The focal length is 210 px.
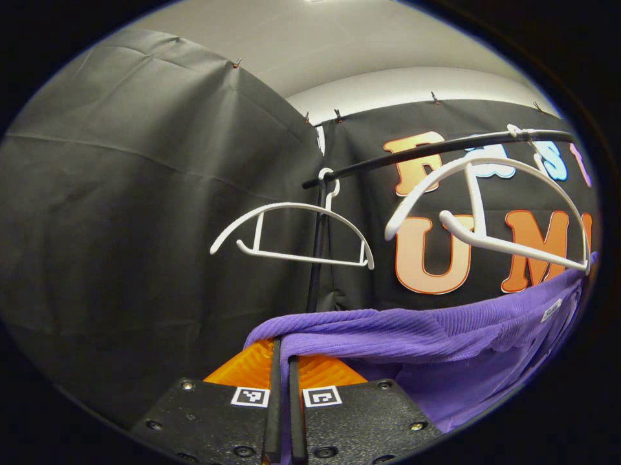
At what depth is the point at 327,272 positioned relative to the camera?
85.0 cm

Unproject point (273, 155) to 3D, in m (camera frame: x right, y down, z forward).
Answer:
(-0.120, -0.295, 0.647)

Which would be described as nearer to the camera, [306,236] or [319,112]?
[306,236]

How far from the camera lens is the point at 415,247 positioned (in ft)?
2.194

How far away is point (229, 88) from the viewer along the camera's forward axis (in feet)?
1.585

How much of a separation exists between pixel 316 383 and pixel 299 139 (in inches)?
36.15

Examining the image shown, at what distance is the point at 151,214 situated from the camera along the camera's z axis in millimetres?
304

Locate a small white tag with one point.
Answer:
(551,310)

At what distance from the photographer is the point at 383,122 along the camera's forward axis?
0.796 meters

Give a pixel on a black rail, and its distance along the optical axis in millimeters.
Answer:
(430, 152), 236 millimeters

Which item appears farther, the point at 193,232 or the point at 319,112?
the point at 319,112

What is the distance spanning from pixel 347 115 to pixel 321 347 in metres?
1.141

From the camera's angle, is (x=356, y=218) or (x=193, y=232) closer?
(x=193, y=232)

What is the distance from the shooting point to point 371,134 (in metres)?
0.825

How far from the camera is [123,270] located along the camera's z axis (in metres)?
0.242

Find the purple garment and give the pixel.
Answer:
[430,336]

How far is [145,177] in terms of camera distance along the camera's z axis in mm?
291

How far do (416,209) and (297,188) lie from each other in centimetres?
44.5

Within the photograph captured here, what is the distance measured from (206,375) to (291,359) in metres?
0.452

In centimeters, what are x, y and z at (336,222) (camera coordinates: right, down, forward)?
(11.4, -5.0, 91.4)
